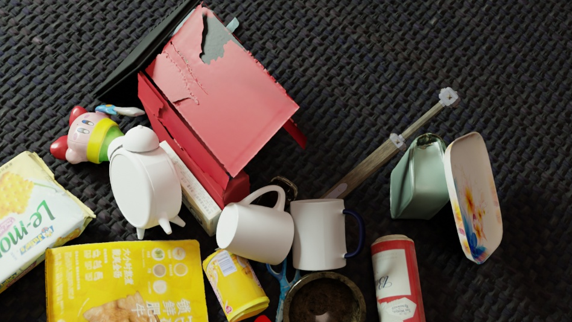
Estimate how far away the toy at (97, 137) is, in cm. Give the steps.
Edge pixels: (50, 152), (144, 111)
True span parallel to the image plane ~ 16.7 cm
Apparent span = sqrt((144 - 50)**2 + (152 - 111)**2) = 103 px
Focal length ~ 550 px
Depth = focal length * true span / apparent span = 550 * 16.7 / 103 = 89.2 cm
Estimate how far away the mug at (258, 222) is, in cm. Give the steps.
Edge pixels: (268, 185), (267, 264)
True span parallel to the image plane ~ 11.4 cm
Apparent span = sqrt((268 - 267)**2 + (264 - 185)**2) = 79 px
Depth = focal length * true span / apparent span = 550 * 11.4 / 79 = 79.4 cm
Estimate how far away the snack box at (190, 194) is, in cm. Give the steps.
Edge pixels: (159, 143), (219, 218)
True span parallel to the image plane ~ 15.0 cm
Apparent span = sqrt((219 - 159)**2 + (218 - 143)**2) = 96 px
Depth = focal length * true span / apparent span = 550 * 15.0 / 96 = 85.9 cm
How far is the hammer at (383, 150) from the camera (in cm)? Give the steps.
Edge pixels: (333, 198), (455, 91)
True span parallel to the image plane ~ 24.4 cm
Apparent span = sqrt((455 - 333)**2 + (198 - 91)**2) = 162 px
Depth = focal length * true span / apparent span = 550 * 24.4 / 162 = 82.8 cm
